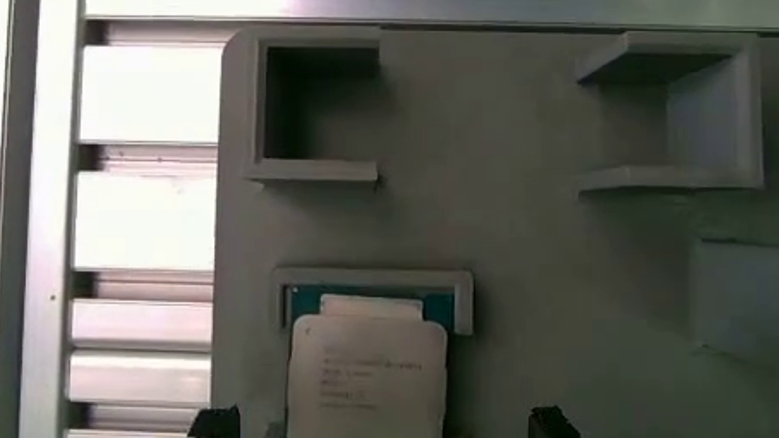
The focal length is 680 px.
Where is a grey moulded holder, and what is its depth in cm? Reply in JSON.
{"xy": [678, 90], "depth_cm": 19.6}
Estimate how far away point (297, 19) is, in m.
0.216
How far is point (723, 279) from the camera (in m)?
0.187
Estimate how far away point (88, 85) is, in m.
0.216
